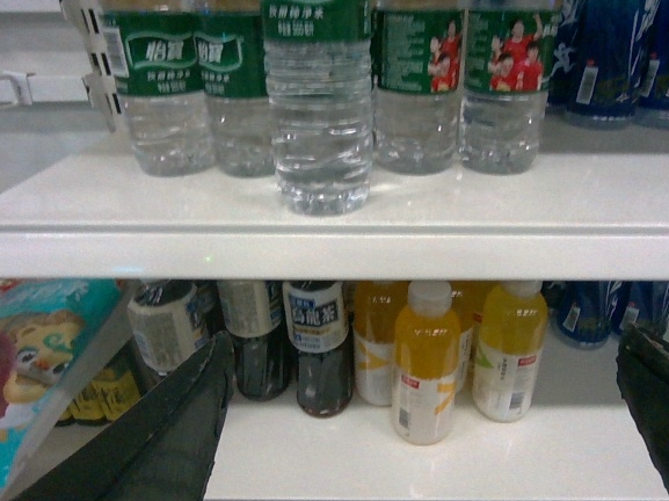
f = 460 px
What's the left-right separation from the fingertips to the cap near (429,297) (cm)? Positive means right. 3.1
How far is the cap near (429,297) beyond where the jaws currently end, along the gripper axis (cm)? 25.7
